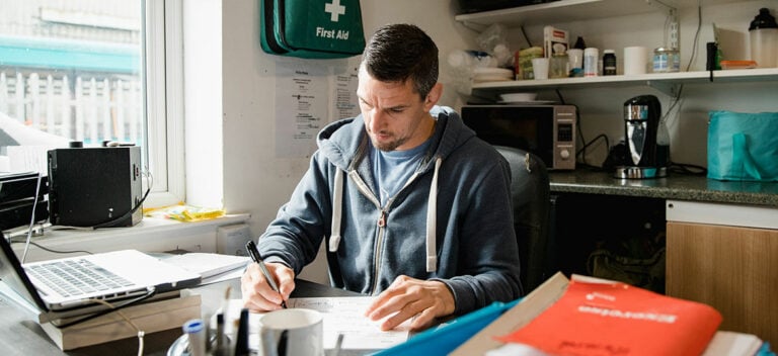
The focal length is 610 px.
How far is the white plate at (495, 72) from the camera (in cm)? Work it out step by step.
Edge pixels: (472, 73), (513, 73)
Physical span: about 18.8 cm
Apparent span = 513 - 472 = 41 px
Depth = focal length * physical span / apparent span = 610 * 18.8 / 41 = 279.7 cm
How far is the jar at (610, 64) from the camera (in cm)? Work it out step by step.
Edge pixels: (609, 49), (609, 75)
Physical span: about 11.0 cm
Apparent span = 75 - 49 = 26 px
Depth = focal length * physical span / apparent span = 610 * 11.0 / 26 = 258.1 cm
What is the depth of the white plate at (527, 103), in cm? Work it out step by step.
Edge pixels: (497, 103), (557, 102)
Physical span: about 26.0 cm
Apparent span = sqrt((557 - 497)^2 + (103 - 102)^2) = 60 px
Depth = focal length * physical span / apparent span = 610 * 26.0 / 60 = 264.3 cm
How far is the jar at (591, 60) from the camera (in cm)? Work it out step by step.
Edge pixels: (591, 47), (591, 76)
Physical span: about 12.4 cm
Apparent span = 76 - 47 = 29 px
Depth = focal length * physical span / apparent span = 610 * 12.4 / 29 = 260.8 cm
